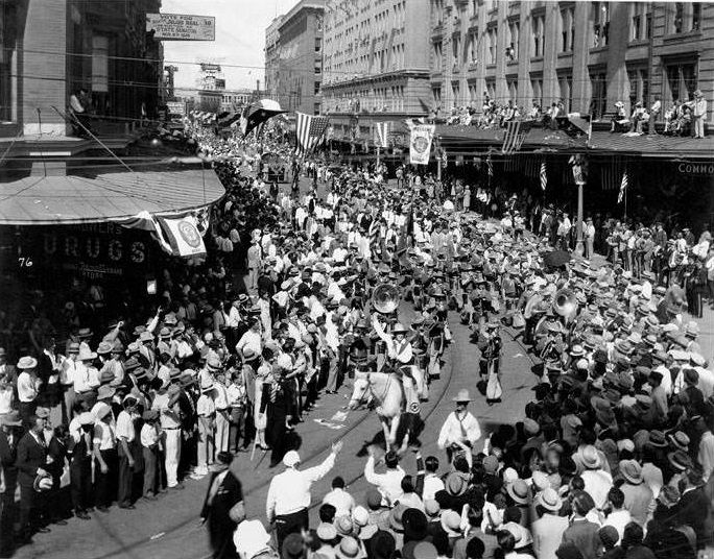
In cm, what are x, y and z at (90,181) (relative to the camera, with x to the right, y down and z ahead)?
(-580, -212, 1780)

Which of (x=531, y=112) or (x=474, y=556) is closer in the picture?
(x=474, y=556)

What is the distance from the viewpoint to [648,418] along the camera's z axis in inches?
415

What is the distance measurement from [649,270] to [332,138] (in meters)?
42.5

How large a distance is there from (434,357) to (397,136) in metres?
37.6

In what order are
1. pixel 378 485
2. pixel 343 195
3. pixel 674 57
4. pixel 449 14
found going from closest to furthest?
pixel 378 485
pixel 674 57
pixel 343 195
pixel 449 14

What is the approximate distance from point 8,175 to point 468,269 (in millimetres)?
11199

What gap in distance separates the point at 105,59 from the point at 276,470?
1784 cm

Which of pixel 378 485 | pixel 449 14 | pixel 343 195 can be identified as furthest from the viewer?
pixel 449 14

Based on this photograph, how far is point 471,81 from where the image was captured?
53906mm

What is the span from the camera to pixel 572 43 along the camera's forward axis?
128ft

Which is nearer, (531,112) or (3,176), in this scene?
(3,176)

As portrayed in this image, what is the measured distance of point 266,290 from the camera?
2008cm

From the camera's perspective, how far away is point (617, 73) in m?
34.8

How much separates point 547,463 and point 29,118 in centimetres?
1436

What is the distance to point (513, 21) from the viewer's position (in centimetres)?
4569

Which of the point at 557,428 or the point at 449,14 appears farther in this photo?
the point at 449,14

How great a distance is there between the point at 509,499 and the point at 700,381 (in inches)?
193

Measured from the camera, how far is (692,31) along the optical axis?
94.2 ft

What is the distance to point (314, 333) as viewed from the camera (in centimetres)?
1527

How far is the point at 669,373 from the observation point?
1210 centimetres

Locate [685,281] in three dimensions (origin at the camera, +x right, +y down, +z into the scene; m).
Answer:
(8.55, 0.04, 21.30)

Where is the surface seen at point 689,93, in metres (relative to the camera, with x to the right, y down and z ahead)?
(11.95, -6.70, 29.39)
